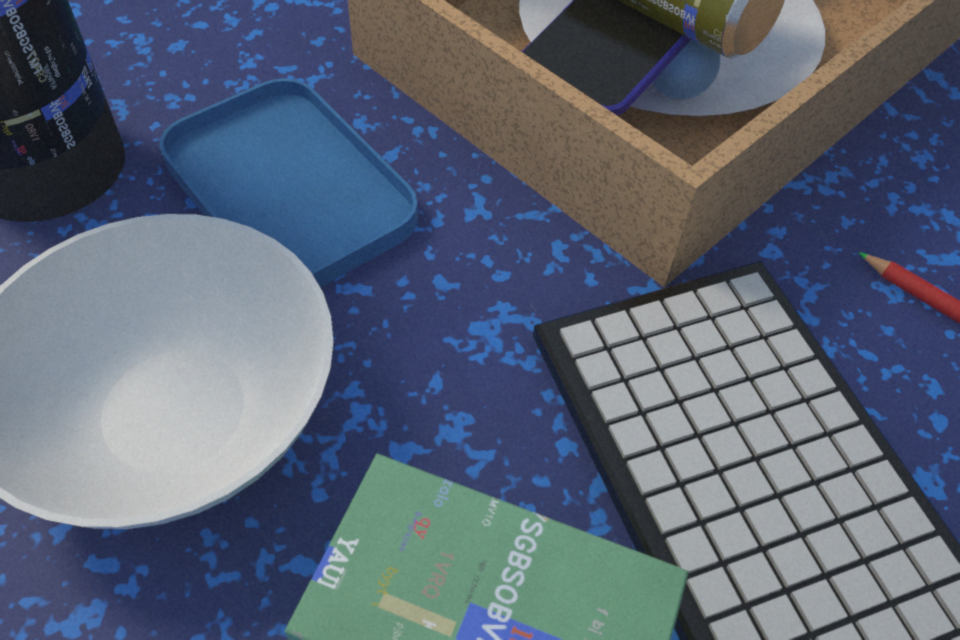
Find the distance between the tray located at (292,176) and the camera. (Unit: millimeters) Return JSON. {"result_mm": 516}
Which of these is closer to the viewer: the surface at (626,608) or the surface at (260,301)? Return JSON. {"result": "surface at (626,608)"}
Compare the depth of the bowl located at (155,369) and the surface at (123,185); which is closer to the camera? Return JSON. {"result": "bowl located at (155,369)"}
I'm trying to figure out how much farther back the surface at (759,63) is than the surface at (31,56). Any idea? (Unit: millimeters) Return JSON. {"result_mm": 151}
